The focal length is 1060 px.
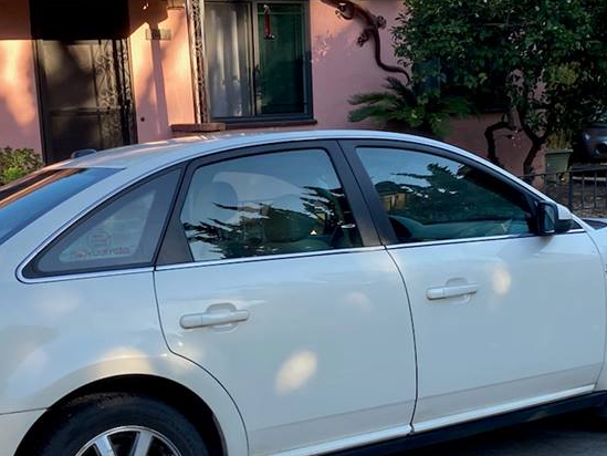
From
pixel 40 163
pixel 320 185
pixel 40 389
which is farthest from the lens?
pixel 40 163

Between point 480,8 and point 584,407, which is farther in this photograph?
point 480,8

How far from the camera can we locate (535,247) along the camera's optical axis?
5094 mm

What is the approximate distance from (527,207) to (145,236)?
199 centimetres

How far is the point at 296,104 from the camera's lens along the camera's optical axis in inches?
534

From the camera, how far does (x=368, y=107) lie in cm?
1289

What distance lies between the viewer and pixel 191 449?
4.08 metres

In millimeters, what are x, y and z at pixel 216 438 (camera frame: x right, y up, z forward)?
(-353, -850, 4225)

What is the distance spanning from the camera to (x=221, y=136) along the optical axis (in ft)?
15.6

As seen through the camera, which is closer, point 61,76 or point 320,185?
point 320,185

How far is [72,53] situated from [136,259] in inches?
331

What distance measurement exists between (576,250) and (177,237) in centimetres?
208

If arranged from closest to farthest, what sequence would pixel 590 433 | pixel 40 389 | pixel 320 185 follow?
1. pixel 40 389
2. pixel 320 185
3. pixel 590 433

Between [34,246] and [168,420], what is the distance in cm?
83

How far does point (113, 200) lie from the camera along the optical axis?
166 inches

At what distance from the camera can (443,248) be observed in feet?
15.8

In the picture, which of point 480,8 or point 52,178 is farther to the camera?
point 480,8

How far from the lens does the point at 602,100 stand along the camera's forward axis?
1246 centimetres

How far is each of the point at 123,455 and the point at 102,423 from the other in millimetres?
179

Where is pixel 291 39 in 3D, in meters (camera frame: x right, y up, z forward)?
(-0.15, 2.33, 13.44)

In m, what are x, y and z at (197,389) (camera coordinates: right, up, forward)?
(-0.41, -0.62, 4.06)

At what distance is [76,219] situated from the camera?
412 cm

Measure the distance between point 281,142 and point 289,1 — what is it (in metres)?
9.01
